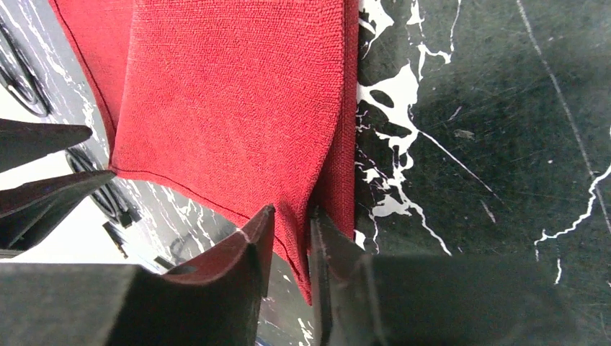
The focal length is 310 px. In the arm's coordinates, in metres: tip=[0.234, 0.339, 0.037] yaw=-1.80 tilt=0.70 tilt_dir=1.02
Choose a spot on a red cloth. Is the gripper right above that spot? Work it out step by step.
Red cloth: pixel (221, 77)
Where the gripper would land: (294, 209)
Gap right in the image ≈ -0.049 m
Gap up in the image ≈ 0.052 m
Image right, in the arm's axes = (cos(yaw), sin(yaw)) = (cos(-1.80), sin(-1.80)) = (-0.227, -0.974)
Image up, in the arm's axes = (-sin(yaw), cos(yaw)) = (0.974, -0.227)
Move = gap right × image right + gap up × image up = -0.049 × (-0.227, -0.974) + 0.052 × (0.974, -0.227) = (0.062, 0.036) m
Goal = tip + move = (0.234, 0.339) + (0.062, 0.036) = (0.296, 0.375) m
Distance to move = √(0.062² + 0.036²) = 0.072 m
Lined up (within 0.02 m)? 0.072 ≥ 0.02, so no
